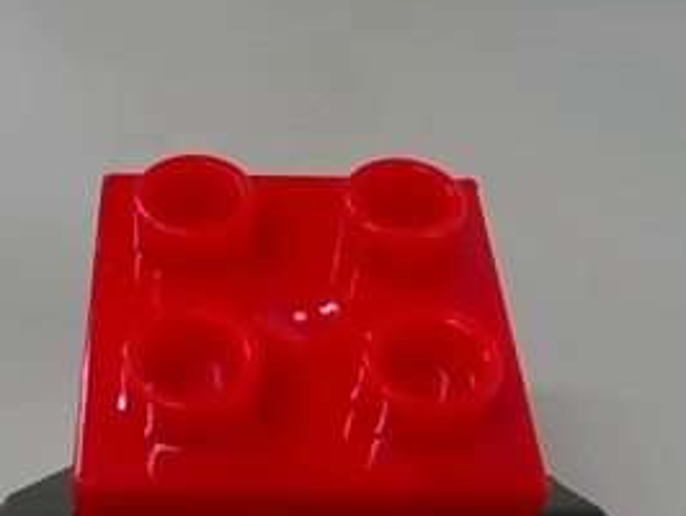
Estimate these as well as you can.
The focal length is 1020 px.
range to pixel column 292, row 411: 0.071 metres.
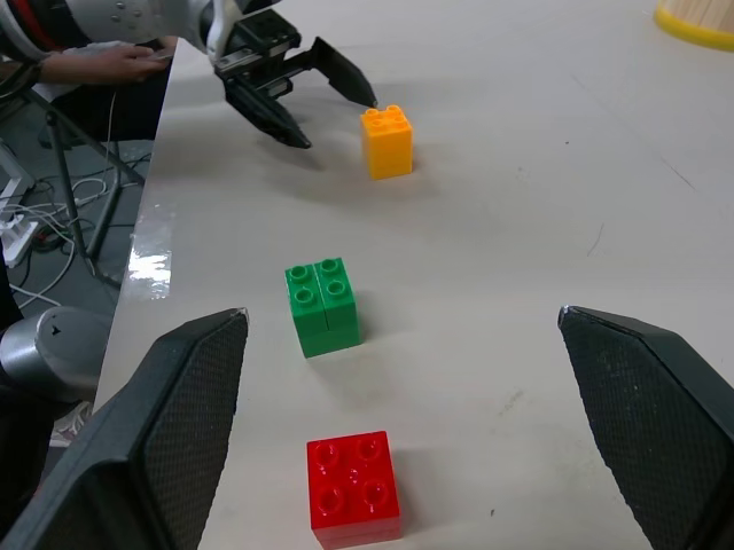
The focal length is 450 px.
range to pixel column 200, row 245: 0.298 metres.
